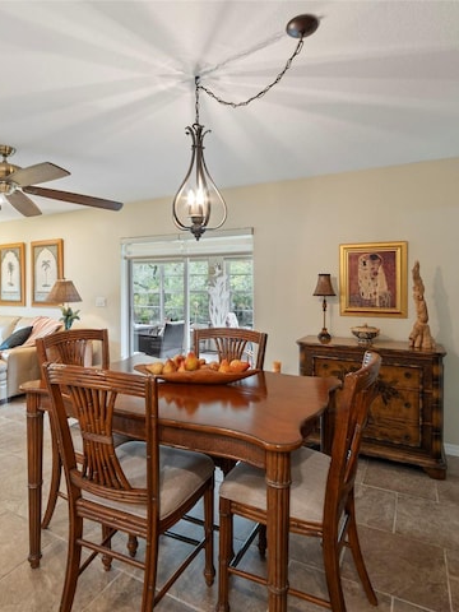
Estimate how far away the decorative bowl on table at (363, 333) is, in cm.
312.1
